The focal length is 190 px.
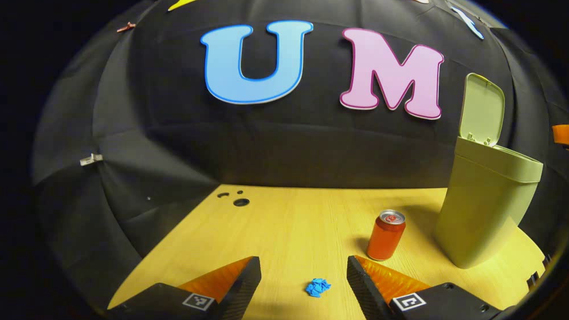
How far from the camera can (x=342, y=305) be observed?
0.19 meters

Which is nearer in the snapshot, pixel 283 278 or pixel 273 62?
pixel 283 278

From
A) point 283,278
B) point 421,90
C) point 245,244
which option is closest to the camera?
point 283,278

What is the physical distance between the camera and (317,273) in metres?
0.27

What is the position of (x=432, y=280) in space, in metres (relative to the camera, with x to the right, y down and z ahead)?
(0.282, 0.258, 0.187)

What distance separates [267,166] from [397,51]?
61.5 centimetres

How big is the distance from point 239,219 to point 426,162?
0.66 m

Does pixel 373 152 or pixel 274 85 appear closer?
pixel 274 85

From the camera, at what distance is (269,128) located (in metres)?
0.55

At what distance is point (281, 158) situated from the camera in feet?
1.94

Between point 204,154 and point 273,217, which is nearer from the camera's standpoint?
point 273,217

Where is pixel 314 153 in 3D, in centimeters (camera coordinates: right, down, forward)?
(9.5, -2.5, 57.1)

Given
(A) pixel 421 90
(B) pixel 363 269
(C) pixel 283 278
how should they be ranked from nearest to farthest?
(B) pixel 363 269 < (C) pixel 283 278 < (A) pixel 421 90

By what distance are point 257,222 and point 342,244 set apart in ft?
0.75

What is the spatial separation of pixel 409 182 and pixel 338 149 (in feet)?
1.06

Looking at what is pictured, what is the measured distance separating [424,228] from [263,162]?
0.55m

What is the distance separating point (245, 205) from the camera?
0.54 metres

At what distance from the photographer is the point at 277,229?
0.42 m

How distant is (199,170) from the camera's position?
638 mm

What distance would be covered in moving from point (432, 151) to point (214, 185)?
32.44 inches

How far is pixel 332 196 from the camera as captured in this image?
1.950 ft

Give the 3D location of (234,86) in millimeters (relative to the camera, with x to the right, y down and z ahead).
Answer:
(-147, -244, 479)

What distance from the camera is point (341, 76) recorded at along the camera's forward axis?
459 mm
